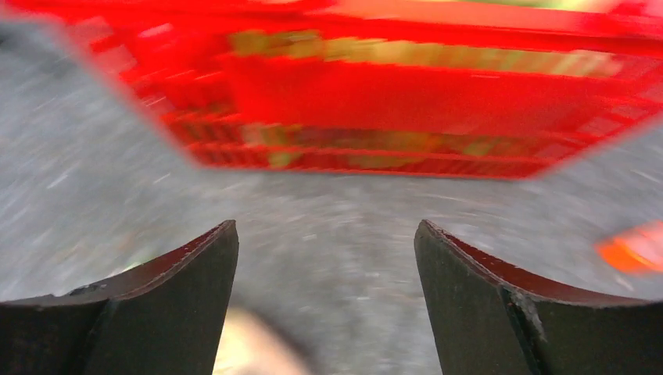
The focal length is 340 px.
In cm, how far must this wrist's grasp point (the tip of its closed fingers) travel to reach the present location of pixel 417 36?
10.0

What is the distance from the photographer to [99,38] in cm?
18.2

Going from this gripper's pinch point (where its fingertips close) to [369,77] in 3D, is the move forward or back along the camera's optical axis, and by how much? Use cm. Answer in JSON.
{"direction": "forward", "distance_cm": 5.9}

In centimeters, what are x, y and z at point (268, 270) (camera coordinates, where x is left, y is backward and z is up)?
(6.0, -32.8, -8.0)

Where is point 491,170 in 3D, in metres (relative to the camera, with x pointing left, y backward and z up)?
(-0.168, -0.351, 0.019)

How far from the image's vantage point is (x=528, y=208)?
379mm

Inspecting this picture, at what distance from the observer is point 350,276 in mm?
332

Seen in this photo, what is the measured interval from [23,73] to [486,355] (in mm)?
545

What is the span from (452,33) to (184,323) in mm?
161

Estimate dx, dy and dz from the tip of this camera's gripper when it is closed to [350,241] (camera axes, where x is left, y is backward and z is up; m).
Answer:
(-0.023, -0.197, -0.038)

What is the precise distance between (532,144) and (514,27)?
0.168 meters

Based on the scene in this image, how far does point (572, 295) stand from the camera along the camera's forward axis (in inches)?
2.68

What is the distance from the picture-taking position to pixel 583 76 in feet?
0.657

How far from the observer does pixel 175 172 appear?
1.191 feet

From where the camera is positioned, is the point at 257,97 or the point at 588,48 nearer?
the point at 588,48

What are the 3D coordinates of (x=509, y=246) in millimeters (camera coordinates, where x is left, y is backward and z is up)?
(-191, -358, -62)

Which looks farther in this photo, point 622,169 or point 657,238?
point 622,169

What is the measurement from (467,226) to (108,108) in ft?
1.404

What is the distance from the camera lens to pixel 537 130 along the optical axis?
0.882 feet

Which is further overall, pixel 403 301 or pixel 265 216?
pixel 265 216

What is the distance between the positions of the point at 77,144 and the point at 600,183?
1.976 feet

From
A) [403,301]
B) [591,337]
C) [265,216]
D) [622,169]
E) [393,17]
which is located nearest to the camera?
[591,337]

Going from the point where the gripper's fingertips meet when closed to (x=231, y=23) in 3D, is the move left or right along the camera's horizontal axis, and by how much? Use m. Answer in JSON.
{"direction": "left", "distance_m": 0.043}

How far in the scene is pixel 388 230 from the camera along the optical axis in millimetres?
355

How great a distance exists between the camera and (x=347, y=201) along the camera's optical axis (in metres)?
0.364

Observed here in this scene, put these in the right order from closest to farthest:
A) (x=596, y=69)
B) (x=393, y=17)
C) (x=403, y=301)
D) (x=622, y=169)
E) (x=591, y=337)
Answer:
(x=591, y=337) < (x=393, y=17) < (x=596, y=69) < (x=403, y=301) < (x=622, y=169)

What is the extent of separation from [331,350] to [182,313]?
0.243 metres
